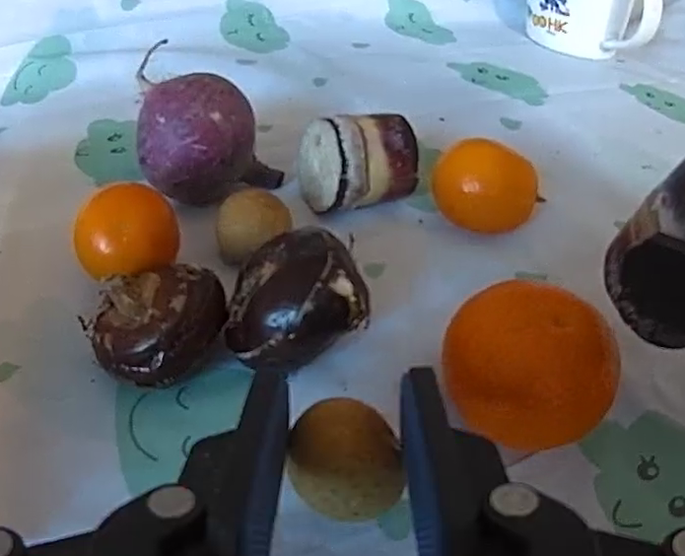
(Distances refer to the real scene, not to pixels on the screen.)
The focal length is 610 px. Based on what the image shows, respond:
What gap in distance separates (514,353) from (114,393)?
109 mm

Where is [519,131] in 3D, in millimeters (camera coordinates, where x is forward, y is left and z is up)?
(288, -89, 73)

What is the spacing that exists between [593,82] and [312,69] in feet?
0.598

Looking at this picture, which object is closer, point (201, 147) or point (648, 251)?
point (648, 251)

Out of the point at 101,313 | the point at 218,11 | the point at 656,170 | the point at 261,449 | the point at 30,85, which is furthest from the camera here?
the point at 218,11

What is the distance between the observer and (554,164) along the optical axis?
26.6 centimetres

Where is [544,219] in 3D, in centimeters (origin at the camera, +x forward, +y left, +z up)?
(23.3, -8.2, 2.3)

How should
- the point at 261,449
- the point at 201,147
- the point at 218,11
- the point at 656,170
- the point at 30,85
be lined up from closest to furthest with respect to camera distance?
the point at 261,449, the point at 201,147, the point at 656,170, the point at 30,85, the point at 218,11

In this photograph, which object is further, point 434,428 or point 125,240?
point 125,240

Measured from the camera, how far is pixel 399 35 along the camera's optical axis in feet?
1.301

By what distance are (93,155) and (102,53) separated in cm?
12.1

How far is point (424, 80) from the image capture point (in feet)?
1.076

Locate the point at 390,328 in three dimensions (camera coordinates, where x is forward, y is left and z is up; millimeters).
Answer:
(186, -15, -16)

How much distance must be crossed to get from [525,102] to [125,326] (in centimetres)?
25.5

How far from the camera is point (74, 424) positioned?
152 mm

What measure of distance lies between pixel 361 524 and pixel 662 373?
107 mm

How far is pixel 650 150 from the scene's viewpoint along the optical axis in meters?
0.286

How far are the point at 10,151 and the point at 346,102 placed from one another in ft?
0.573

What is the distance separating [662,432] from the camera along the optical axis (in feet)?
0.508

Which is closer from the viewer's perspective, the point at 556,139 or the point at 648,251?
the point at 648,251

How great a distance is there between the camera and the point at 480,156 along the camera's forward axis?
0.211 m

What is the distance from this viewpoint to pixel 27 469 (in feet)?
0.458

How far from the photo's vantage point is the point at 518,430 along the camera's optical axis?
5.36 inches
